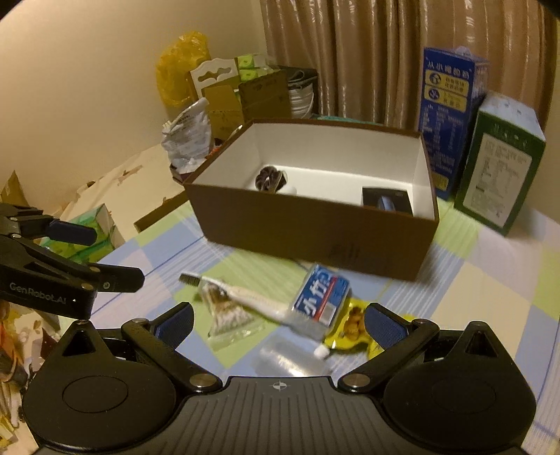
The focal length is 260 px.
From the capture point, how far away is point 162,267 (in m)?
0.396

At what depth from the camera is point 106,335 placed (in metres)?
0.074

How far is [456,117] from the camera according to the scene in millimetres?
311

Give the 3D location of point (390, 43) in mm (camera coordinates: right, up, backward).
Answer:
(557, 992, -945)

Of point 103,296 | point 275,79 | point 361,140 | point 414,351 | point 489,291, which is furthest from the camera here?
point 275,79

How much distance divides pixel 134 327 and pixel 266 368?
0.705 feet

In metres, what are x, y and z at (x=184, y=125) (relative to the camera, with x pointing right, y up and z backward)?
(-0.429, 0.525, -1.042)

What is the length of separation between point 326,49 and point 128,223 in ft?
4.575

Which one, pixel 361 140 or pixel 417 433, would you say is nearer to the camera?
pixel 417 433

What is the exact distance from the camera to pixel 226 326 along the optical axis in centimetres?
29.8

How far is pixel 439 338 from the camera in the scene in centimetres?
7.7

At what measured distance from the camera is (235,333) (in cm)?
30.2

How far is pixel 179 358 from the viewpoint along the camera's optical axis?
0.066 metres

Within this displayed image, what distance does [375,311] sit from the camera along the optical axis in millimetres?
117

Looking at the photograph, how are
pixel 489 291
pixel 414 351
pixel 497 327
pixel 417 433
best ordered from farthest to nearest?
pixel 489 291, pixel 497 327, pixel 414 351, pixel 417 433

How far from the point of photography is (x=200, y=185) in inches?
13.09

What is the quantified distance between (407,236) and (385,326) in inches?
7.66

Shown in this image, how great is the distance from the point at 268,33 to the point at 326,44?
0.520 meters

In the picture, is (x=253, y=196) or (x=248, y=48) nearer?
(x=253, y=196)

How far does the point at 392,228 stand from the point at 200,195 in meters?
0.253

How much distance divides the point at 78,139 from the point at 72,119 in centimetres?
13.7

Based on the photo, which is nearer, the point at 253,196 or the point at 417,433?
the point at 417,433

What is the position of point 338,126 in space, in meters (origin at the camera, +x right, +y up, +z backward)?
(0.108, 0.211, -0.438)
